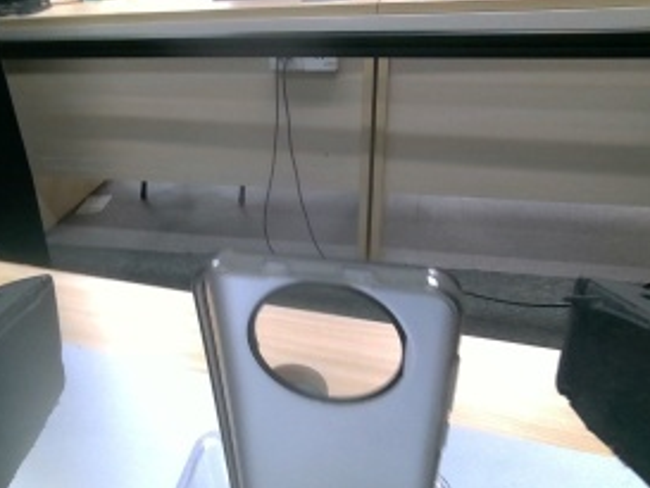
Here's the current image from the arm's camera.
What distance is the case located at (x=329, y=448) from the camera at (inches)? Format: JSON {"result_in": 7.6}
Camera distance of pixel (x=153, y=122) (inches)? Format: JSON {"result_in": 58.5}
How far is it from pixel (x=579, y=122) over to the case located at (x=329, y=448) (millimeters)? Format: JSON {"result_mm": 1326}
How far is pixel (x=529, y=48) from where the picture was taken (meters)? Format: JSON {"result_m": 0.868}
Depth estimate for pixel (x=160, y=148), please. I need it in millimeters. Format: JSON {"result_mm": 1529}
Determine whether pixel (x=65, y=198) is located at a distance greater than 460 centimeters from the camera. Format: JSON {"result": false}
